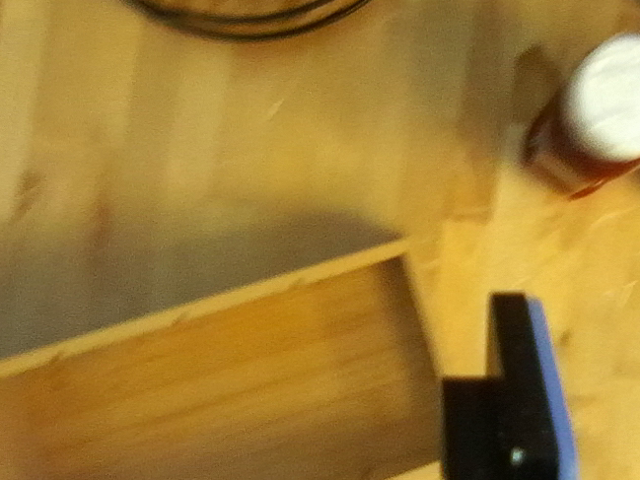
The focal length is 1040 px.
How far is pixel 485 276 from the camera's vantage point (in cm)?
61.0

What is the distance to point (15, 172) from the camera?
638 mm

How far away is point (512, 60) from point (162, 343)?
0.874 feet

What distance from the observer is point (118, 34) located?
0.64 meters

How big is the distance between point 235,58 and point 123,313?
0.17 m

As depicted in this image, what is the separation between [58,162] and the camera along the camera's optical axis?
636 millimetres

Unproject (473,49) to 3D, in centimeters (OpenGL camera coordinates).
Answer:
(9.3, 11.4, -61.6)

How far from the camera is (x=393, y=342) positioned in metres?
0.60

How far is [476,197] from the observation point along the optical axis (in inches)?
24.11

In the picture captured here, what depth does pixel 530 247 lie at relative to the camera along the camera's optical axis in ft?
2.00

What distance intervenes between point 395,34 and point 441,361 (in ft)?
0.66

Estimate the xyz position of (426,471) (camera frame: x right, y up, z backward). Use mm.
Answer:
(58, -124, -550)

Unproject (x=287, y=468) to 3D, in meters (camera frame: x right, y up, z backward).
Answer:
(-0.018, -0.134, -0.607)

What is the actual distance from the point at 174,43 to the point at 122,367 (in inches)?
7.67

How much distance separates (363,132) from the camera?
24.42 inches

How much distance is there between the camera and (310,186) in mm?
622

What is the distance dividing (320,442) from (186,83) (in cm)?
22.8

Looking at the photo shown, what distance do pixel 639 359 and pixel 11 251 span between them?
38.0 centimetres
